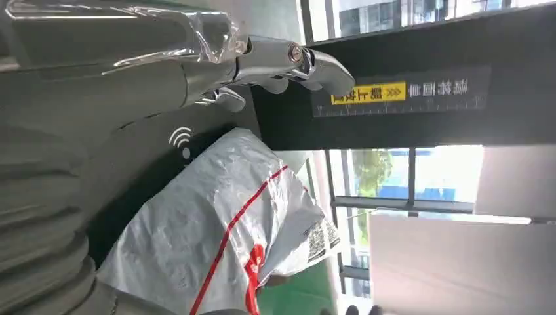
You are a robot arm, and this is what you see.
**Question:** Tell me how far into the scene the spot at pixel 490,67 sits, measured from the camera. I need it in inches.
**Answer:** 11.5

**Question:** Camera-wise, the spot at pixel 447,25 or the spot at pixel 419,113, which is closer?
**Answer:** spot at pixel 447,25

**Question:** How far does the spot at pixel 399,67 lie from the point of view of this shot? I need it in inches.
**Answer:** 12.9

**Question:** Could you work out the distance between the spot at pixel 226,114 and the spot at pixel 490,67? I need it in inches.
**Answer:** 11.9

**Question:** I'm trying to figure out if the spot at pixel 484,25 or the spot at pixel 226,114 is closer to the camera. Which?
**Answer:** spot at pixel 484,25

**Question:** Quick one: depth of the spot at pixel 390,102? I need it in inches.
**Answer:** 13.7

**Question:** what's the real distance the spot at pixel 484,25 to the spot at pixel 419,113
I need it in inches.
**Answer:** 4.1

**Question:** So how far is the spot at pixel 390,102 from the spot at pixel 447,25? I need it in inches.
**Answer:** 3.8

